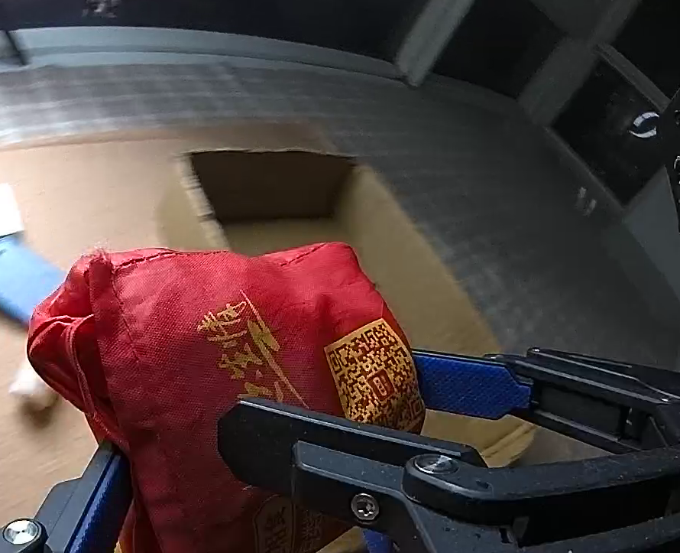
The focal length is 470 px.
> please estimate depth for pixel (609, 175)
Answer in mm. Digits only.
1376
> Could you tell me how far apart pixel (302, 383) and pixel (314, 105) really are? Answer in mm. Digits only.
583
> Range to pixel (314, 105)? Answer in mm. Digits only.
638
> does pixel (535, 144) exceed 2000mm in distance from the camera
No.
> How far off is pixel (302, 383) from whoever took this picture? Answer in mm. Digits only.
121
> How far away does pixel (199, 119) sit from the point where this was shot? Answer in mm. Digits only.
481
